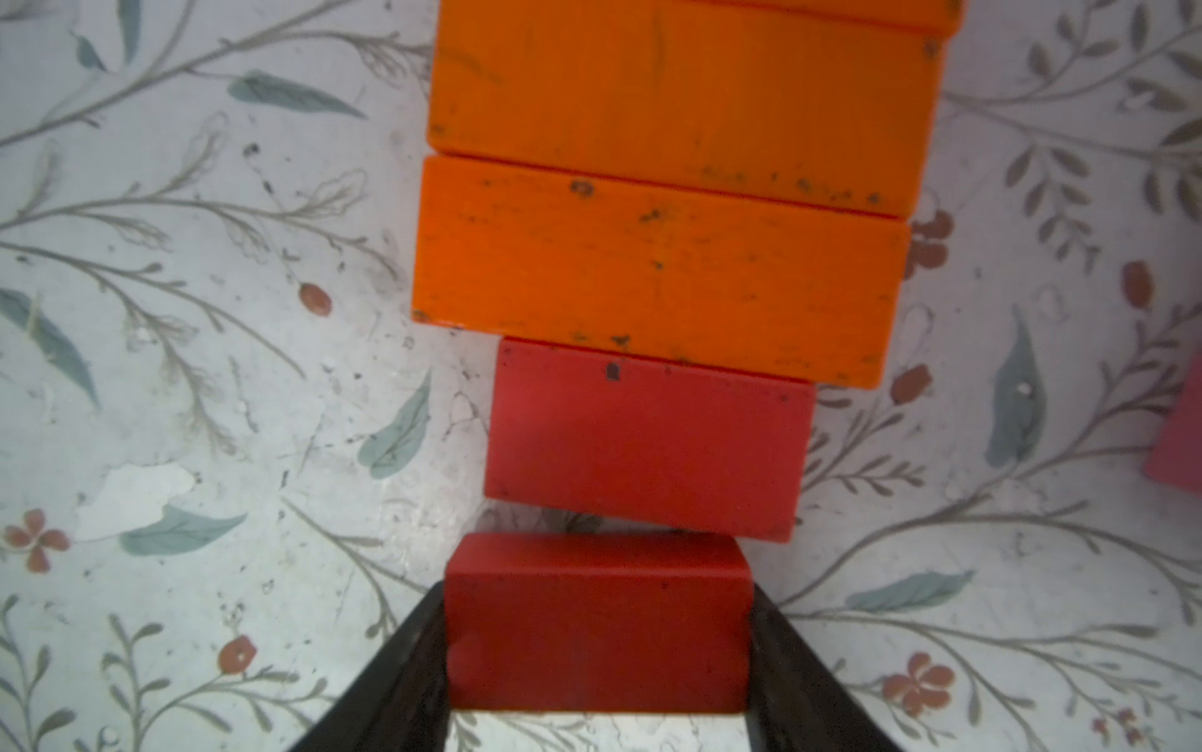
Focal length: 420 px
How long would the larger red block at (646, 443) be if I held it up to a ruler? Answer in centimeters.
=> Roughly 6.0 cm.
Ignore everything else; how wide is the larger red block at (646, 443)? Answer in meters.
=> Roughly 0.029 m.
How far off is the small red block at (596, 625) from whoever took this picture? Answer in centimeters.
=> Roughly 8.2 cm.
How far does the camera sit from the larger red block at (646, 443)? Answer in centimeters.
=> Roughly 8.0 cm.
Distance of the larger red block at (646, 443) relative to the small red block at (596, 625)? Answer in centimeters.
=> Roughly 3.5 cm.
